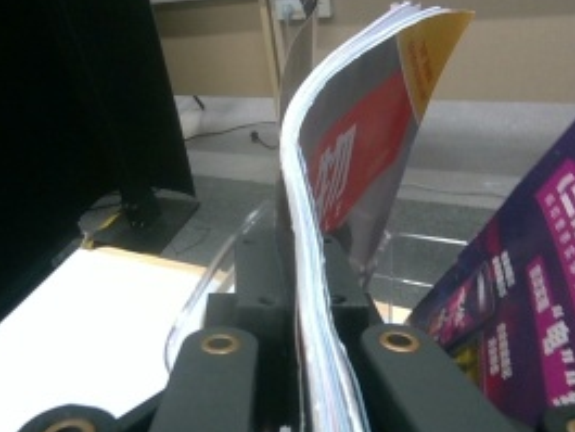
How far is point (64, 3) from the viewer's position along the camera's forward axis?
1.21 meters

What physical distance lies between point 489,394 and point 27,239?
57.58 inches

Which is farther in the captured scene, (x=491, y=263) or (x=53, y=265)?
(x=53, y=265)

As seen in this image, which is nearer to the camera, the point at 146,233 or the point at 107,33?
the point at 107,33

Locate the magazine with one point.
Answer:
[346, 155]

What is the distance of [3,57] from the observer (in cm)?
119.2

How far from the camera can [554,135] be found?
71.95 inches

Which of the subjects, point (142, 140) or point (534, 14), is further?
point (142, 140)

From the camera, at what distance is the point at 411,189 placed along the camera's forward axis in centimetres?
167.3

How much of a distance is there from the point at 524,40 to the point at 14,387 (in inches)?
52.86

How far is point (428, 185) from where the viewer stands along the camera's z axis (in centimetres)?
168.4

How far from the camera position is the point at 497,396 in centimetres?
19.8

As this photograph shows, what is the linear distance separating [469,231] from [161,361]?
4.095ft

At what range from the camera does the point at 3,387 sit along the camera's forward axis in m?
0.40

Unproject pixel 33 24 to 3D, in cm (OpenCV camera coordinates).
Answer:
(-69.7, -52.5, 124.6)

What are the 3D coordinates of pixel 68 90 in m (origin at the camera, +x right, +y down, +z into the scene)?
(-0.671, -0.386, 1.397)

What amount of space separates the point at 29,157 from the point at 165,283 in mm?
1072

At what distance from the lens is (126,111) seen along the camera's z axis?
1.42 meters
